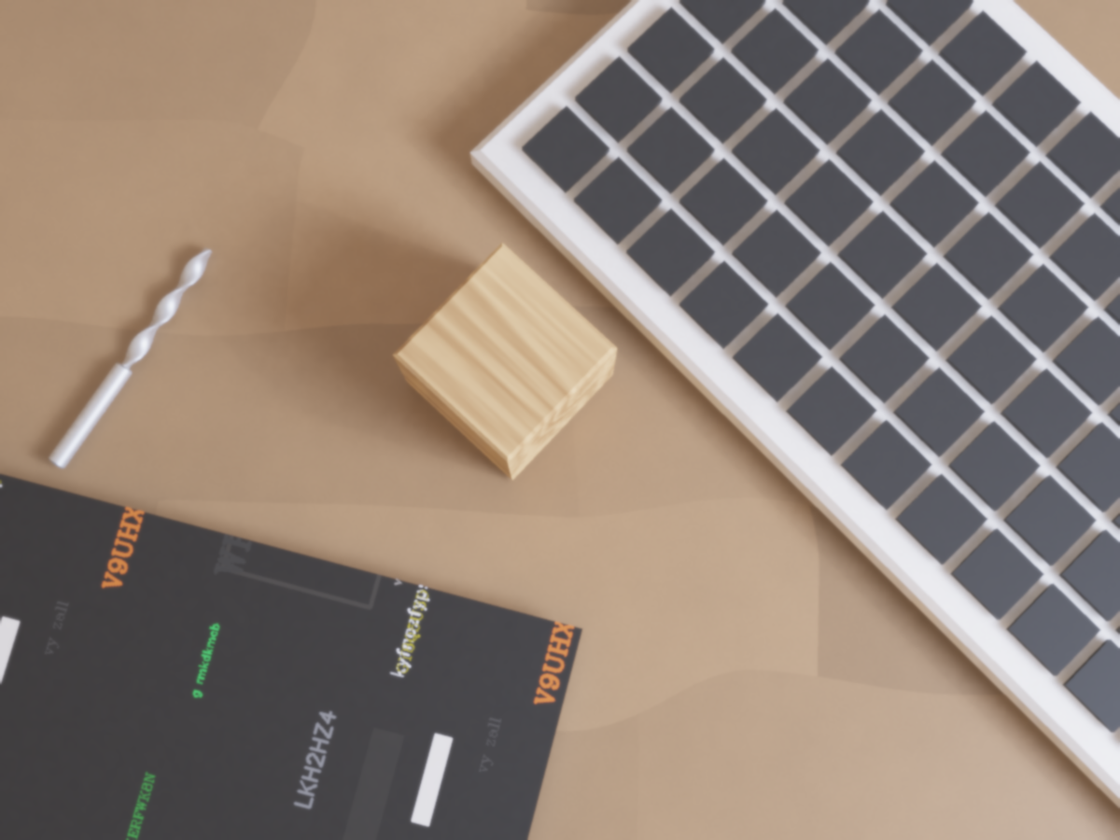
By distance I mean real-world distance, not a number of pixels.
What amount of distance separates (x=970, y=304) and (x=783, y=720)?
0.115m

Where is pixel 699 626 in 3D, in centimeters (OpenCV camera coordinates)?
(3.6, 5.3, 43.4)

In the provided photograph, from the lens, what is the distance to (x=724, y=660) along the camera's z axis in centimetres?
43.3

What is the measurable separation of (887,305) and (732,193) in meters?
0.048

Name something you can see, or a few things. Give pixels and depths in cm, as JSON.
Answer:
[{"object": "cube", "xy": [507, 360], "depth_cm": 40.6}]

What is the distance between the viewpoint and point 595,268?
0.434 meters

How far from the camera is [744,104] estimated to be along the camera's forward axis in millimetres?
437

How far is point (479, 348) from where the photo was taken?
40.6cm

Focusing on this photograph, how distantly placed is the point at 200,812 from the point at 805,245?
20.6cm

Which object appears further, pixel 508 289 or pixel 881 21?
pixel 881 21

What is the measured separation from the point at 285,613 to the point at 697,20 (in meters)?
0.185

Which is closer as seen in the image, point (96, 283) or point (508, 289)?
point (508, 289)

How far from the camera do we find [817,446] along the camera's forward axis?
42.7cm

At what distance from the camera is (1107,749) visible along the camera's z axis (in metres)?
0.415

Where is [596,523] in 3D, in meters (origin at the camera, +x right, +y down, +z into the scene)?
(0.009, 0.026, 0.438)

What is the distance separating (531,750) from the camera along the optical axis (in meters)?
0.420

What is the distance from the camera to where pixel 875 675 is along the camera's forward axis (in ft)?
1.418
